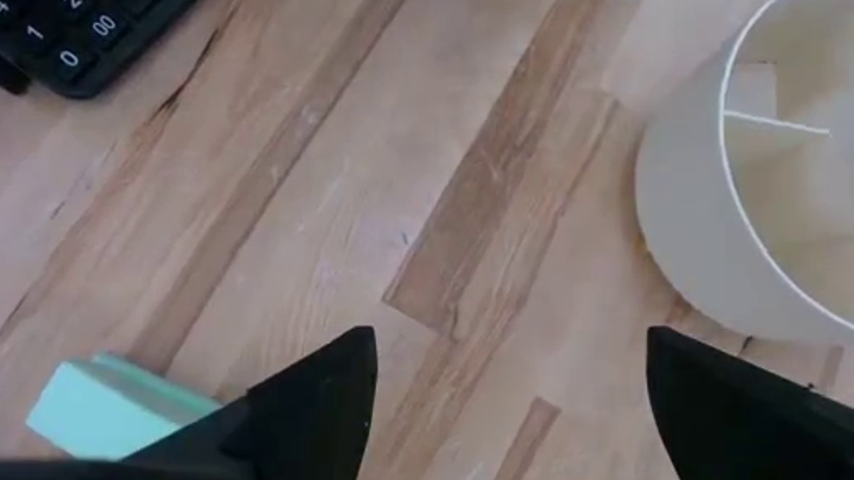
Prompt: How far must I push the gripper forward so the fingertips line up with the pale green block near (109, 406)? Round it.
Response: 7 cm

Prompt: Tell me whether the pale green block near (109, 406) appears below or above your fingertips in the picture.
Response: below

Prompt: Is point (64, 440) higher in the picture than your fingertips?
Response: no

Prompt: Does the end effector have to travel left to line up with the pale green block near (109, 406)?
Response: yes

